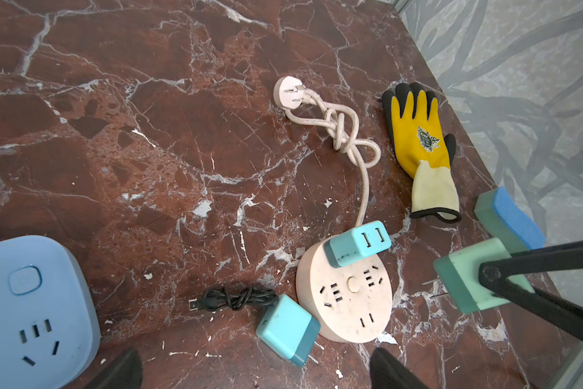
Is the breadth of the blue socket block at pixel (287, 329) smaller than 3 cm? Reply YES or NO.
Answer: NO
